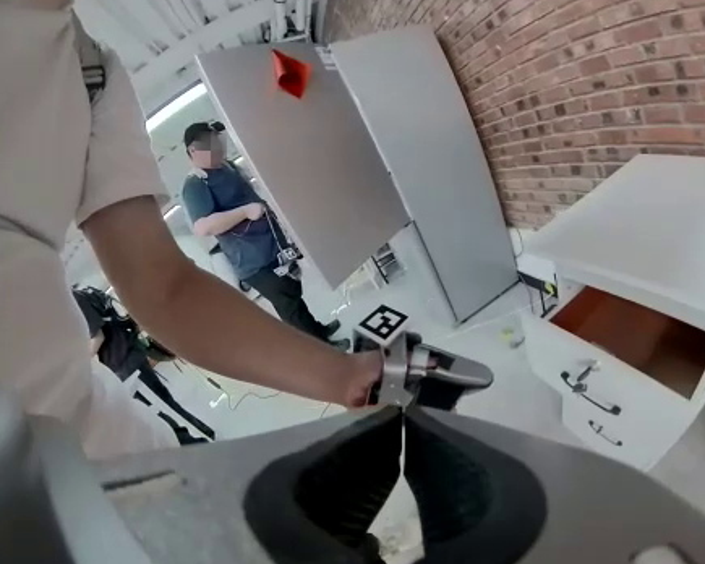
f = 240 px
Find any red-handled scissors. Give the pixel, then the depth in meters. Can't see any red-handled scissors
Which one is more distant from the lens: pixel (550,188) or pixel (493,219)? Pixel (493,219)
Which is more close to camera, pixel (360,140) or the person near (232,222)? Pixel (360,140)
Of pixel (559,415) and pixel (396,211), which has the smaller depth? Pixel (559,415)
